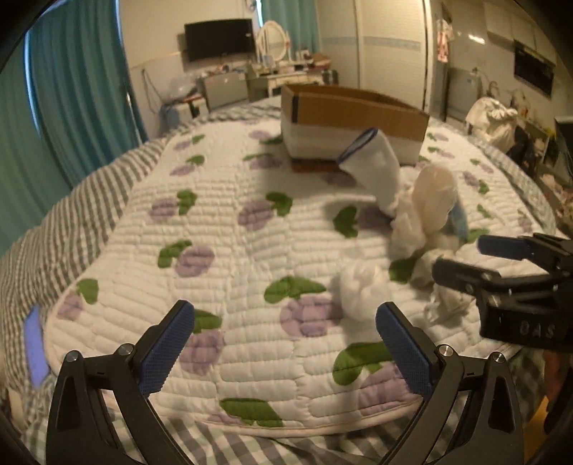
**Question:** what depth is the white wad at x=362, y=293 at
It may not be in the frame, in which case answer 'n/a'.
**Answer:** Close to 145 millimetres.

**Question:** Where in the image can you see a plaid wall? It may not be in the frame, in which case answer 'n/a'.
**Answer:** n/a

